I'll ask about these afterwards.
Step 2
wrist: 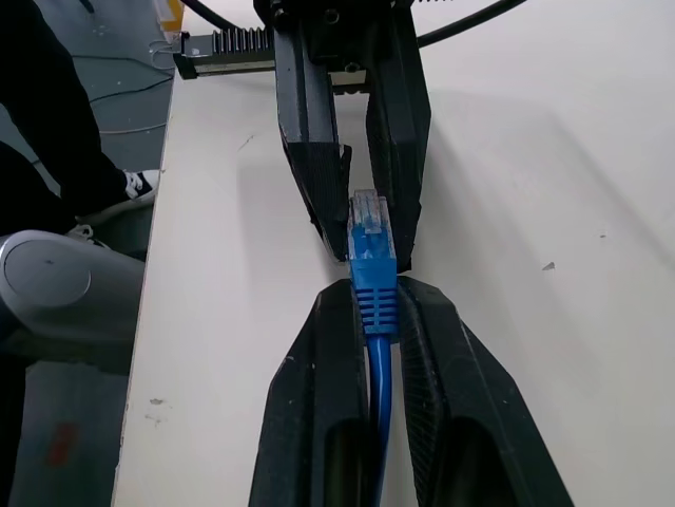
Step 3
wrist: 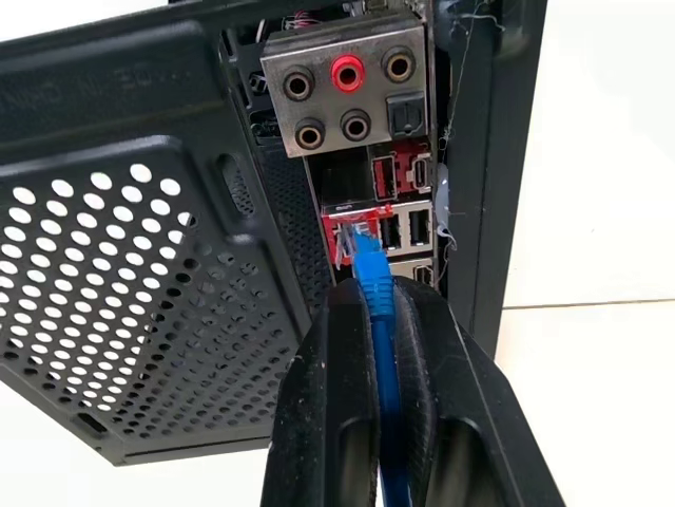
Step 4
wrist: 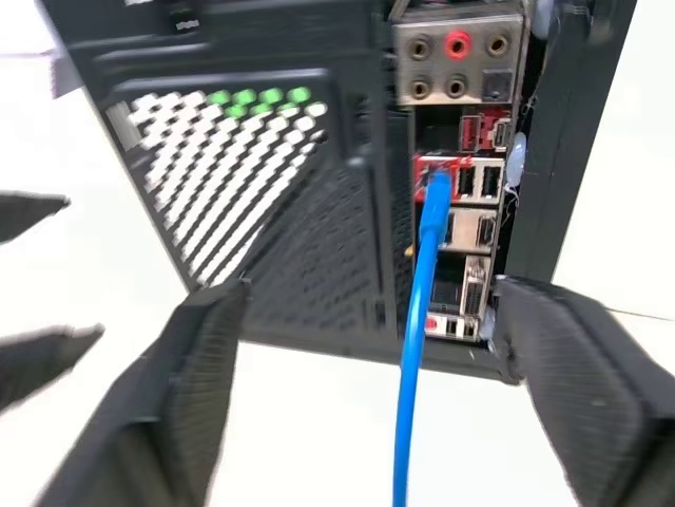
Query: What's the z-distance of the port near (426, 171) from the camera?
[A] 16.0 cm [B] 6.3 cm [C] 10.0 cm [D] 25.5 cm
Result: [A] 16.0 cm
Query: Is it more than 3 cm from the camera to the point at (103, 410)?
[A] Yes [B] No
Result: [A] Yes
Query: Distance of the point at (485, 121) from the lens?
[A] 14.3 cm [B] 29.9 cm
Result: [A] 14.3 cm
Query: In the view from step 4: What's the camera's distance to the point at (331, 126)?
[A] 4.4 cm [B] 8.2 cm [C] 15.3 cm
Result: [C] 15.3 cm
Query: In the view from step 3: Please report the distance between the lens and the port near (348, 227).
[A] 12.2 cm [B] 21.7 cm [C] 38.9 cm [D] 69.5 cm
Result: [A] 12.2 cm
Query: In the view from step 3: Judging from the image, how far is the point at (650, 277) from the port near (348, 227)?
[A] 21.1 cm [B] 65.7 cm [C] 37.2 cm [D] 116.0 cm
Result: [A] 21.1 cm
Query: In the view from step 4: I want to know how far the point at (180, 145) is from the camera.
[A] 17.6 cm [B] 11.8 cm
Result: [A] 17.6 cm
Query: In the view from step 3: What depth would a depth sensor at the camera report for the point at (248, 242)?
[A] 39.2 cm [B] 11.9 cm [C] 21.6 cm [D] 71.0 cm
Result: [B] 11.9 cm
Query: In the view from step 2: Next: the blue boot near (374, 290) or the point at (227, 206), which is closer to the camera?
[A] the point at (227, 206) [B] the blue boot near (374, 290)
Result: [B] the blue boot near (374, 290)
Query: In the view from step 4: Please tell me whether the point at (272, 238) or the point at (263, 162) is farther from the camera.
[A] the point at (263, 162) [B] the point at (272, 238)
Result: [B] the point at (272, 238)
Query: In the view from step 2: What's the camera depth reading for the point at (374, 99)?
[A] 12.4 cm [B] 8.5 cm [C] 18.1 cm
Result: [A] 12.4 cm
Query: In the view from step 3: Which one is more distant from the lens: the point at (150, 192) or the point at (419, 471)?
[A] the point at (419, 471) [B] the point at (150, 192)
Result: [B] the point at (150, 192)
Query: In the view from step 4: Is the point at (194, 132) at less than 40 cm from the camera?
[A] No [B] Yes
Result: [B] Yes
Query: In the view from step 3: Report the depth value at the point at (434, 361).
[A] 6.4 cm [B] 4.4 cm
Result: [A] 6.4 cm
